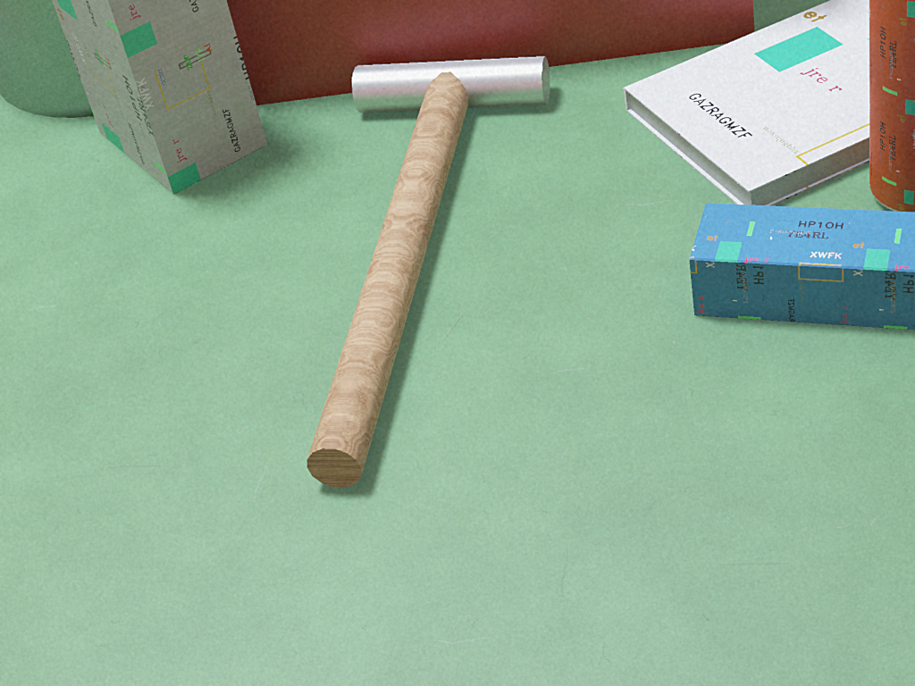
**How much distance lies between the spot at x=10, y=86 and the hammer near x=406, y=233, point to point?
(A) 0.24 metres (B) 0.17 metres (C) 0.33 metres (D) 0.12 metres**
C

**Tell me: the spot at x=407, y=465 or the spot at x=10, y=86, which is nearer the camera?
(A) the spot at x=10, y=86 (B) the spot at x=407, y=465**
B

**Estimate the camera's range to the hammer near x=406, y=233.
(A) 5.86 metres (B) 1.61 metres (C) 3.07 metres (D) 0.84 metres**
D

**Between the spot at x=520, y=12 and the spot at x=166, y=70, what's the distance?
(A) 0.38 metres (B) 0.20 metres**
B

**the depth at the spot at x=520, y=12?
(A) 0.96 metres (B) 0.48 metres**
A

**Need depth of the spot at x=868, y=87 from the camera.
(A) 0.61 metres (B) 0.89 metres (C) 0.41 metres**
B

